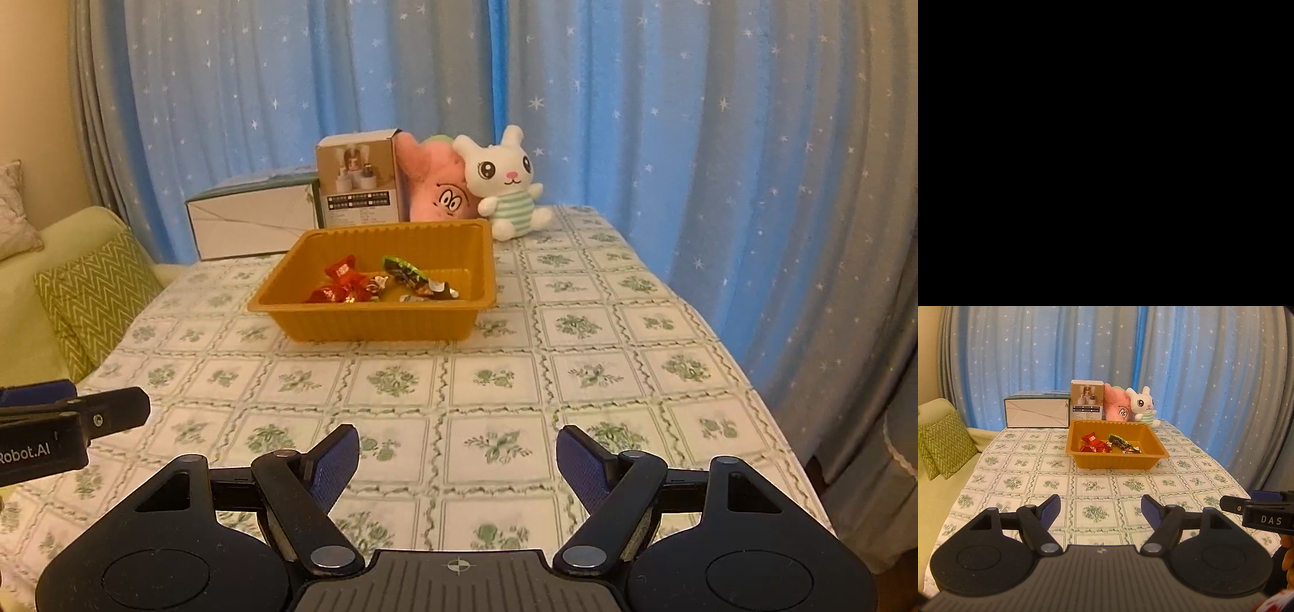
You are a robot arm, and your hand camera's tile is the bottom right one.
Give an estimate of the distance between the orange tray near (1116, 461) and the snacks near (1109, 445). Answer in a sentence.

That's roughly 11.7 cm.

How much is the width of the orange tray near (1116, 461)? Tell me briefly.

Close to 27.3 cm.

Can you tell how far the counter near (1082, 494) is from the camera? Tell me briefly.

39.1 cm, roughly.

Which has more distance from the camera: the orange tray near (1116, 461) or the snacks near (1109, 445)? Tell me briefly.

The snacks, I'd say.

